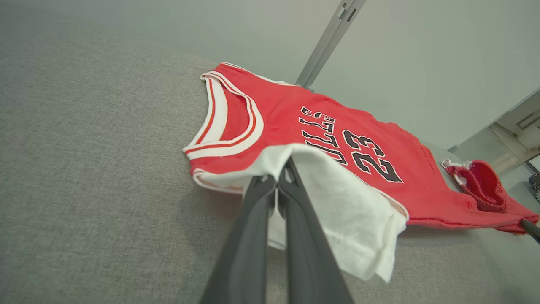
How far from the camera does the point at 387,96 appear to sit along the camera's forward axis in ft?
2.512

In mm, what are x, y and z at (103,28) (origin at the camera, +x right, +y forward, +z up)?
(-223, 268, 155)

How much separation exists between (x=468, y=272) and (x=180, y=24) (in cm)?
71.8

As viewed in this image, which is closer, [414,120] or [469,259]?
[469,259]

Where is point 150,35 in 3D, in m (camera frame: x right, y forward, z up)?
(-0.313, 0.534, 0.286)

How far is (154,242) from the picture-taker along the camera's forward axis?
130 millimetres

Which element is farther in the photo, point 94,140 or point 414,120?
point 414,120

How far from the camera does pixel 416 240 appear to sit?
0.743ft

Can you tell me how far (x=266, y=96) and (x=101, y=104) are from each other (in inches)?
7.51

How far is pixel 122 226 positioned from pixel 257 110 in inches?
7.09

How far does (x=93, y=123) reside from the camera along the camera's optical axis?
165mm

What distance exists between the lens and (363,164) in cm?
27.6

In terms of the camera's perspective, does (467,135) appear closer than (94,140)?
No

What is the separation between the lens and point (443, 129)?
93.2 cm

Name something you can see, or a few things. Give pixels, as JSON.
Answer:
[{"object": "white sleeve", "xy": [337, 211]}]

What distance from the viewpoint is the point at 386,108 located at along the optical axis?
2.654 feet

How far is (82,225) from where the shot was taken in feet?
0.395

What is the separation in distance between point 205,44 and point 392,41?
1.803 ft
